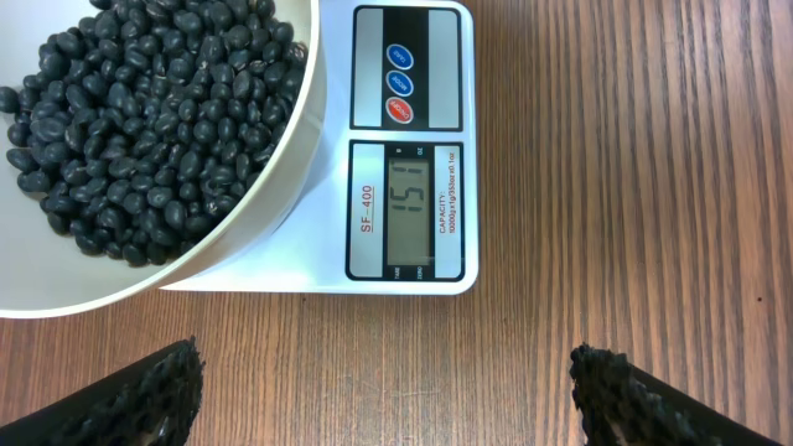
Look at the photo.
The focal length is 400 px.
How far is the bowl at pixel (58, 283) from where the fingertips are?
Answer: About 131mm
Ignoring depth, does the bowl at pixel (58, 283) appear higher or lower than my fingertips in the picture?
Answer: Higher
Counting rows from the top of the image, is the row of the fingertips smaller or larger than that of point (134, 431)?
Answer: Smaller
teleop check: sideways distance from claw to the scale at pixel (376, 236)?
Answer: Left 9mm
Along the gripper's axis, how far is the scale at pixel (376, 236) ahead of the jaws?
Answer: About 98mm
